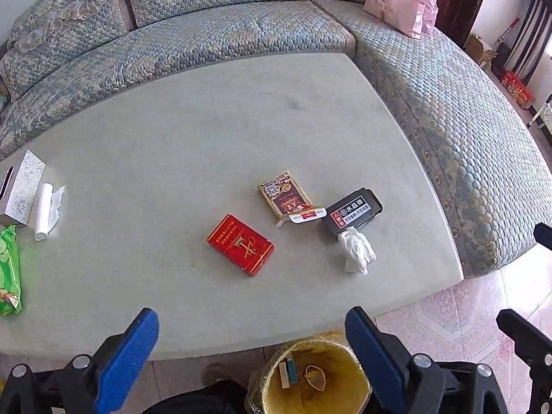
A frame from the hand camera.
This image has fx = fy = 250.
Query: If this photo were printed on thin paper and held up to a light, would the red cigarette pack look to the left or right of the paper roll when seen from the front?
Result: Right.
Query: If objects are stored in an array ordered by image column, with index 0 at the left, which gets the last index: the red cigarette pack or the paper roll?
Result: The red cigarette pack.
